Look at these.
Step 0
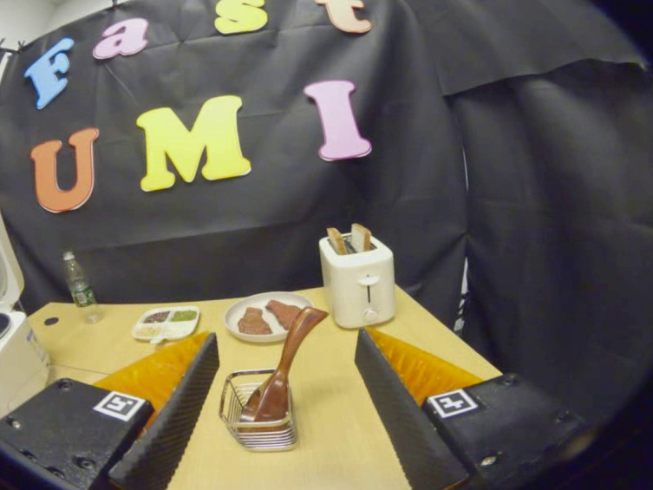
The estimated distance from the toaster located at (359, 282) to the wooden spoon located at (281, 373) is 24.9 cm.
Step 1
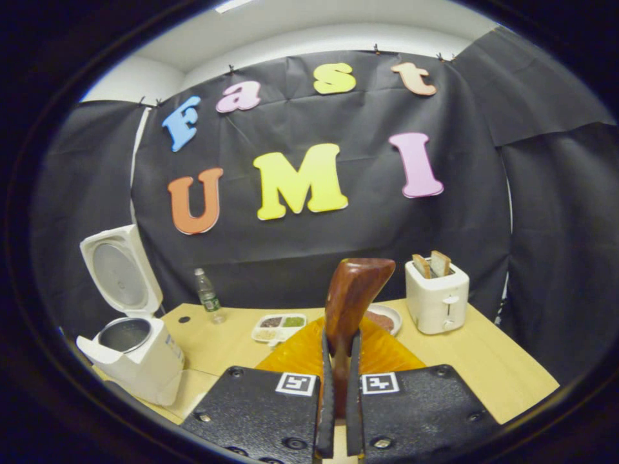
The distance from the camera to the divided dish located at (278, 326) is 55.5 cm.
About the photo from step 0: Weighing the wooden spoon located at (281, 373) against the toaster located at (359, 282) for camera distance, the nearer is the wooden spoon.
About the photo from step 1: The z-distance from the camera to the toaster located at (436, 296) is 35.5 cm.
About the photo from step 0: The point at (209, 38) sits 63.8 cm from the camera.
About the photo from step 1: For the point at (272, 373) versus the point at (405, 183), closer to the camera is the point at (272, 373).
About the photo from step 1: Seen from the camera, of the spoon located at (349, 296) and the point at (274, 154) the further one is the point at (274, 154).
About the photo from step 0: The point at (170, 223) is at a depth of 73.3 cm.
